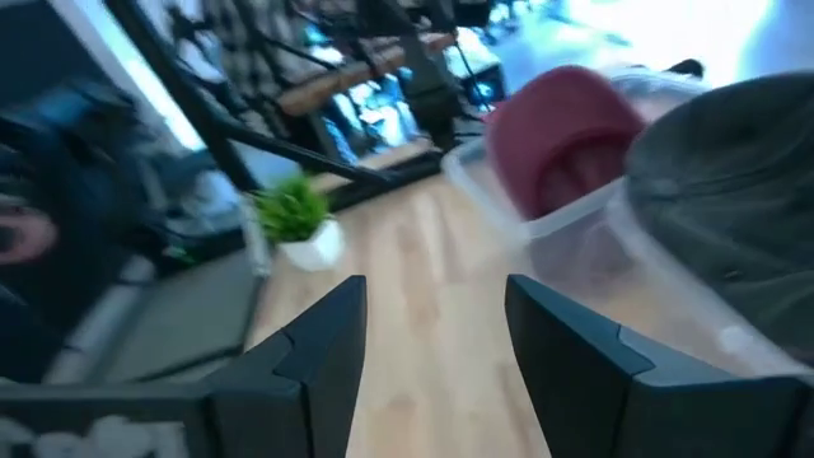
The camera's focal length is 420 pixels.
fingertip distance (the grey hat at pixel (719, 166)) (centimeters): 27.8
